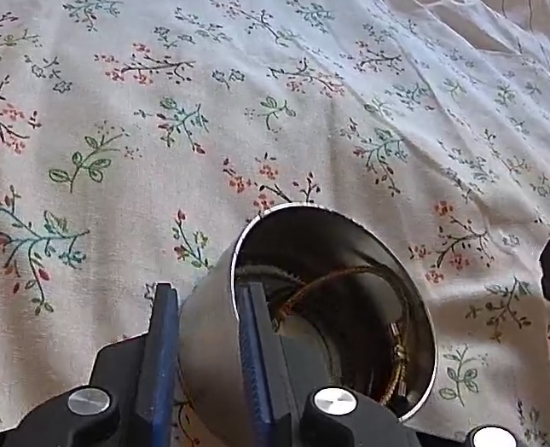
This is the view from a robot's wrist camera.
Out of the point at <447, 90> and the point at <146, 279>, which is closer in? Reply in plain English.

That would be the point at <146, 279>.

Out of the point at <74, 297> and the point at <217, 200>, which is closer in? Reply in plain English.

That would be the point at <74, 297>.

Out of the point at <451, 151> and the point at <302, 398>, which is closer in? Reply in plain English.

That would be the point at <302, 398>.

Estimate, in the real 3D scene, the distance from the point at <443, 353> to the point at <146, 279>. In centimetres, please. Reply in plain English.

Approximately 16.1 cm.

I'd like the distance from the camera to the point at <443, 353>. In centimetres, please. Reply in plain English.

Maybe 26.6 cm.

